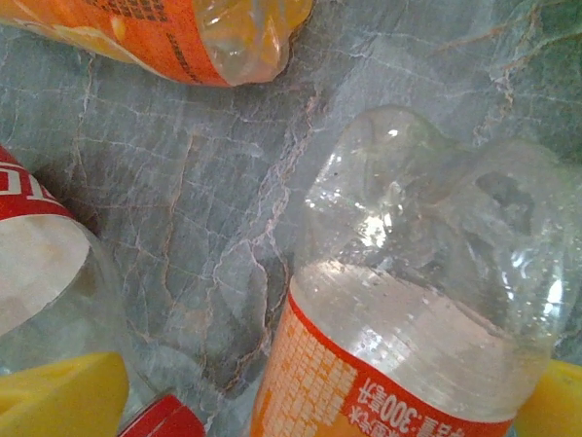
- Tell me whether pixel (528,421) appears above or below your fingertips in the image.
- below
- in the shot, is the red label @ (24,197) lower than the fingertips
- no
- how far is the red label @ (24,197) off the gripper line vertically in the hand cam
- 31 millimeters up
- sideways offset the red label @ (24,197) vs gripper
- 88 millimeters to the left
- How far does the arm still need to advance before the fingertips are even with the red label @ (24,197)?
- approximately 38 millimeters
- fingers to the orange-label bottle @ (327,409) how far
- approximately 19 millimeters
